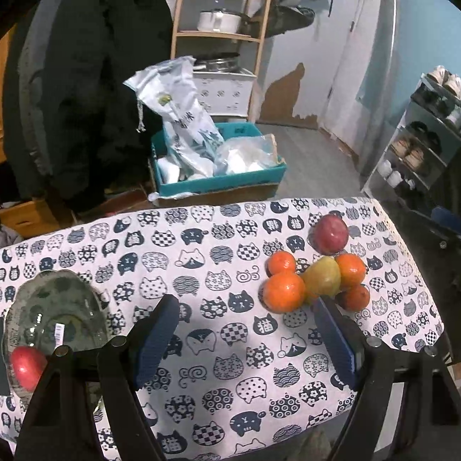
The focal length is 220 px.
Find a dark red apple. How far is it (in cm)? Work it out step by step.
Position in the image: (330, 234)
Edges: (317, 221), (343, 250)
Apparent size = √((343 - 317)² + (250 - 221)²) = 39 px
True size ≈ 7.2 cm
Depth = focal length · true size / apparent size = 220 · 7.2 / 39 = 40.6 cm
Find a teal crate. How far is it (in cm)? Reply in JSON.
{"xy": [219, 180], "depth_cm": 51.4}
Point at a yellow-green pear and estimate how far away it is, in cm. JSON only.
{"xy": [322, 277], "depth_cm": 31.5}
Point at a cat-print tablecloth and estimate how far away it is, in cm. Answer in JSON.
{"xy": [211, 269], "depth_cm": 34.7}
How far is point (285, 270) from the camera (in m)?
0.335
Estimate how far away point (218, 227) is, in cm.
39.2
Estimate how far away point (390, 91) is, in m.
0.942
